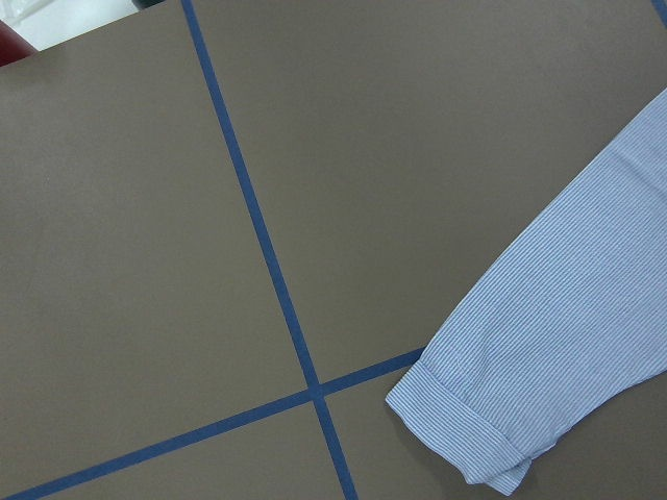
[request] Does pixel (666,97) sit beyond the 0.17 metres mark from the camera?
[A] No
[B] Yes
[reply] [B]
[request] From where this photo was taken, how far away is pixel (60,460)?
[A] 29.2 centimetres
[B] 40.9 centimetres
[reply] [B]
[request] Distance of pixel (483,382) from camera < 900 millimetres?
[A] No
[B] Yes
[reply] [B]
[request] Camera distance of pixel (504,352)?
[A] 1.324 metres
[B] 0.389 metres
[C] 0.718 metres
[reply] [B]
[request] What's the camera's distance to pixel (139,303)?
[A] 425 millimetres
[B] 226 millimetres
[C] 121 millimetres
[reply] [A]
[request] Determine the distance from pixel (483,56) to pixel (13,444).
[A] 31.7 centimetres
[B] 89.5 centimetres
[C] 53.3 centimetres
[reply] [C]
